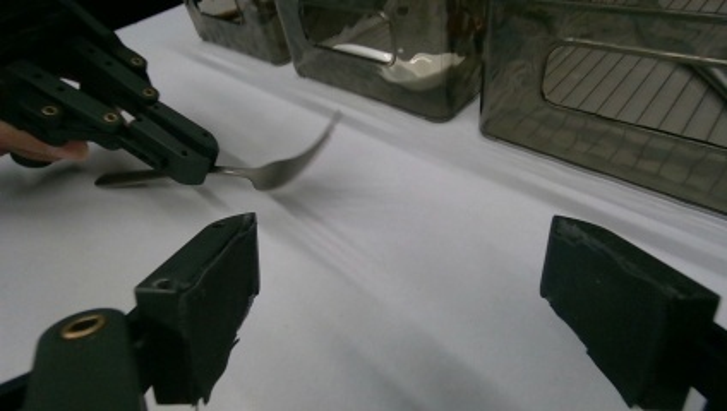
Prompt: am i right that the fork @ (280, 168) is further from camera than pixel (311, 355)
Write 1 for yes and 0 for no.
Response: 1

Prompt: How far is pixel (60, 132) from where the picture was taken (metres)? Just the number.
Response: 0.172

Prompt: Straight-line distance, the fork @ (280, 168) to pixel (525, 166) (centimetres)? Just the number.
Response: 13.3

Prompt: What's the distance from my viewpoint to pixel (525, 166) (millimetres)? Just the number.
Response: 192

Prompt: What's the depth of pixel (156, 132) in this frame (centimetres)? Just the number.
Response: 18.5

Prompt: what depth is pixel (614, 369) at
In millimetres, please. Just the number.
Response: 72

